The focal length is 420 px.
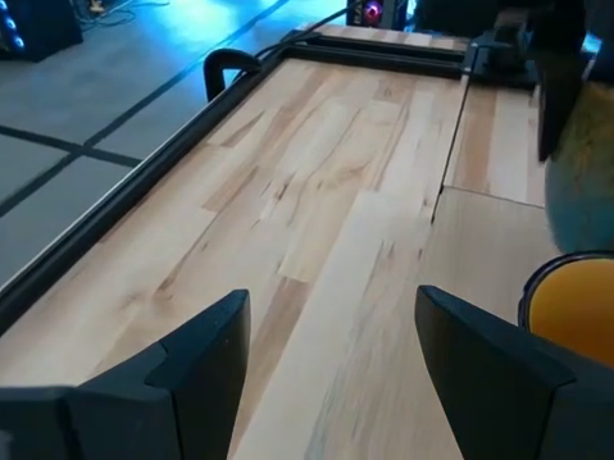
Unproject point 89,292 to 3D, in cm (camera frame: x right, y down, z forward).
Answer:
(-19.9, 5.7, 36.9)

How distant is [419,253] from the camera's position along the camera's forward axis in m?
0.408

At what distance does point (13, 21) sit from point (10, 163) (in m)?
1.259

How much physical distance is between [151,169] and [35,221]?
4.544ft

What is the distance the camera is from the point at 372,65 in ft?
2.336

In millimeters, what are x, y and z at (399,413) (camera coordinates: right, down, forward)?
(65, 130, 295)

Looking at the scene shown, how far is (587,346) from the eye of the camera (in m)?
0.232

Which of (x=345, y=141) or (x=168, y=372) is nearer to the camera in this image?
(x=168, y=372)

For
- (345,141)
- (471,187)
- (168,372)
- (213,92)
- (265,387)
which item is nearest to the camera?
(168,372)

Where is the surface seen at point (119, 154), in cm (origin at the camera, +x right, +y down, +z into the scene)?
(-87.3, -35.2, 190.1)

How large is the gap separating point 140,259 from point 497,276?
0.322 metres

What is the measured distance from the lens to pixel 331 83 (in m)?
0.671

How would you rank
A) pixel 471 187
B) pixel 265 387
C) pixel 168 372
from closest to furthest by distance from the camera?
pixel 168 372 < pixel 265 387 < pixel 471 187

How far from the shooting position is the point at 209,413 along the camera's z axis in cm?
7.3

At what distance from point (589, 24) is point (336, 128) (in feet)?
1.234

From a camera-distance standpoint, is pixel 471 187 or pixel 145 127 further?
pixel 145 127

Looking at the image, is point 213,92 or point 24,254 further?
point 24,254

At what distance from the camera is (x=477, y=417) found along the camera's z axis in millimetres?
78

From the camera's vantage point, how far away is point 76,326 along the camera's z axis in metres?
0.343

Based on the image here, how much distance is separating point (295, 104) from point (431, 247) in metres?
0.356

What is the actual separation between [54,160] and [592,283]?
6.999 feet

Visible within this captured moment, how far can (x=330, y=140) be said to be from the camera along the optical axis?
552 millimetres

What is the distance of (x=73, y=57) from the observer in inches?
107.59
